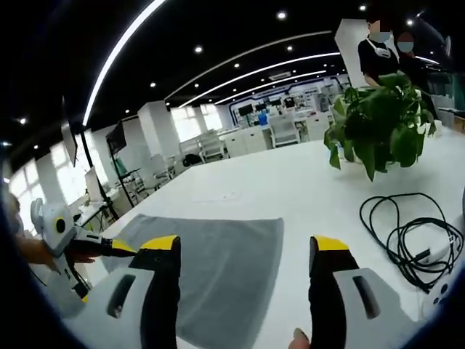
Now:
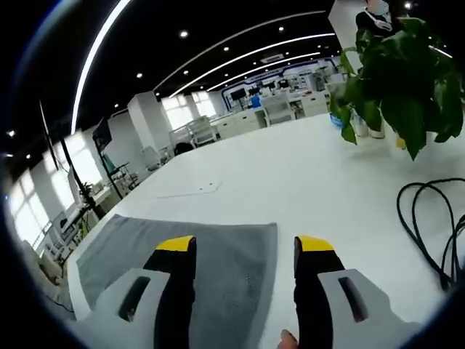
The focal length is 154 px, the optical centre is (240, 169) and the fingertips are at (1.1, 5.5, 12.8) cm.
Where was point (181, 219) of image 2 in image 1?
[210, 218]
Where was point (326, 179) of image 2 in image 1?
[316, 193]
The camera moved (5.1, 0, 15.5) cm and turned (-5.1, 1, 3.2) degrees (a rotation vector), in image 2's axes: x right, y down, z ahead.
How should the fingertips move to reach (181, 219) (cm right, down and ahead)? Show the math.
Same point in image 1: (210, 218)
Lens distortion: too large to triangulate
Depth ≈ 33.9 cm
Right of the camera ≈ -14.3 cm
Down from the camera ≈ 12.2 cm
Offset = (right, down, depth) − fingertips = (-14.3, 12.2, 33.9) − (1.1, 5.5, 12.8) = (-15.4, 6.7, 21.1) cm
Between the fingers? no
